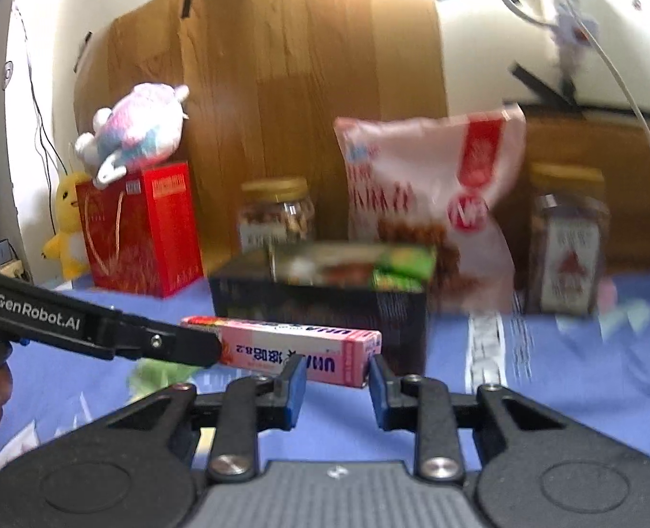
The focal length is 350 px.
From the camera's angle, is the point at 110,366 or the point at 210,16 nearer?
the point at 110,366

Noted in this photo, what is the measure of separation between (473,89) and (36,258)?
981 mm

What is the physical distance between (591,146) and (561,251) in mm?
161

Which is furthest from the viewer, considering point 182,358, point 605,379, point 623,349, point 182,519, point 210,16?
point 210,16

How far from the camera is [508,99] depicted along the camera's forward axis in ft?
1.227

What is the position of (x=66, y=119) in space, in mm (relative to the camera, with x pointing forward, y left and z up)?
(649, 639, 361)

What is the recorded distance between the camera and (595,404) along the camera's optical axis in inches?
7.44

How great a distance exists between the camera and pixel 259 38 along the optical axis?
446 mm

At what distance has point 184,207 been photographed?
1.730 feet

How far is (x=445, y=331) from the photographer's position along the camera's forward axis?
342 millimetres

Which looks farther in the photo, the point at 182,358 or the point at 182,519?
the point at 182,358

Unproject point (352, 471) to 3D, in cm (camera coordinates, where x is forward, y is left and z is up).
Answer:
(5.2, -0.4, -3.5)

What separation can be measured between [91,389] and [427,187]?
16.11 inches

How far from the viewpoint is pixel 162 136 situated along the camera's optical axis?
467 millimetres

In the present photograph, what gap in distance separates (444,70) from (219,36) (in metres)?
0.350

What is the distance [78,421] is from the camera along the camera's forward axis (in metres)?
0.232

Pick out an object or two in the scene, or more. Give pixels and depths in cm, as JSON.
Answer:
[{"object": "red-and-white snack bag", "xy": [430, 187], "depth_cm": 36.9}, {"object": "black basket", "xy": [321, 302], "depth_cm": 28.4}, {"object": "plush toy", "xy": [139, 124], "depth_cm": 42.8}, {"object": "red box", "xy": [143, 230], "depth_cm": 47.2}]

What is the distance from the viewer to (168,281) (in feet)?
1.658
